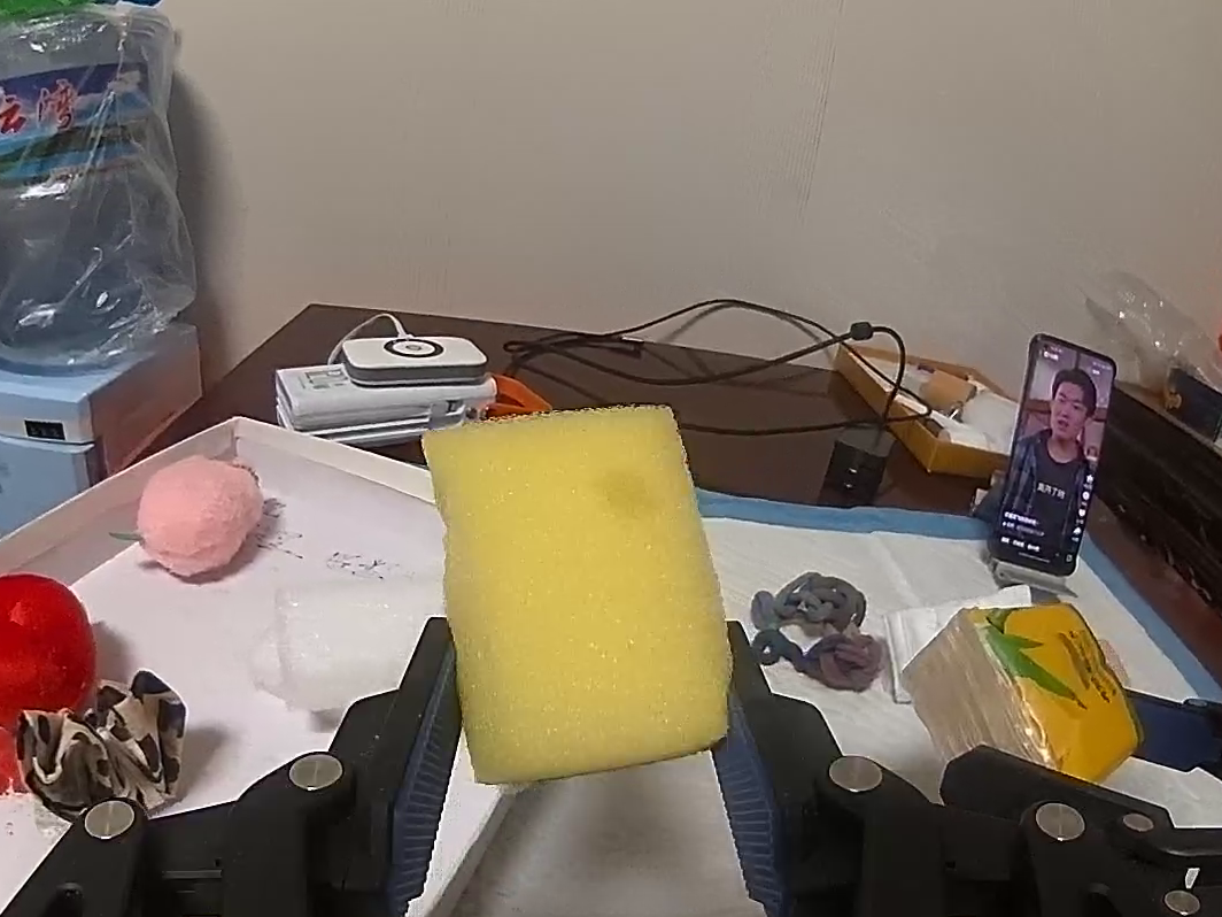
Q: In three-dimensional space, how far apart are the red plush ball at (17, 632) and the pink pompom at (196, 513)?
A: 115 millimetres.
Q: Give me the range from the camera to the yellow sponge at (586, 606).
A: 100 millimetres.
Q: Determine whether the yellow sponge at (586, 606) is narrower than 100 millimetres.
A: Yes.
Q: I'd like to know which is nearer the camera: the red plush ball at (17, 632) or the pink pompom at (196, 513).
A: The red plush ball.
